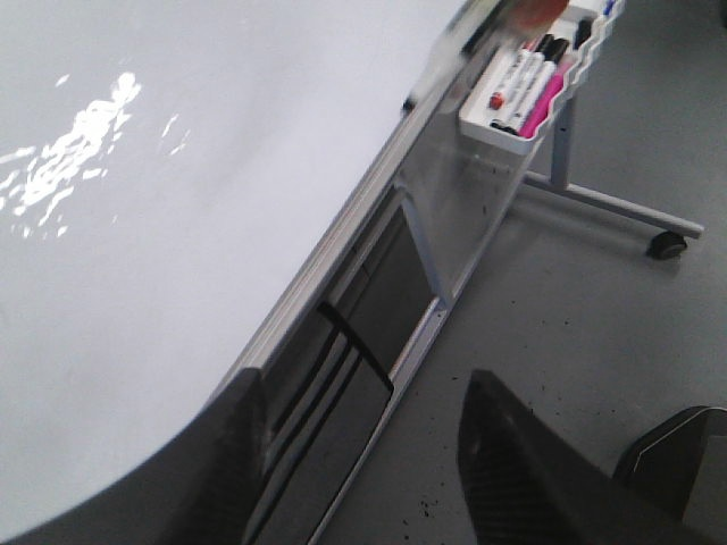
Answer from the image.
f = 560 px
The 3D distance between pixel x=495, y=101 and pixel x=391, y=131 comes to 228 mm.
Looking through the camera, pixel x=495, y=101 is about 599 mm away.
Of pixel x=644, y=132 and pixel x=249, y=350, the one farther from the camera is pixel x=644, y=132.
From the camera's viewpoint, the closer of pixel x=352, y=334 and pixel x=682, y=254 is pixel x=352, y=334.
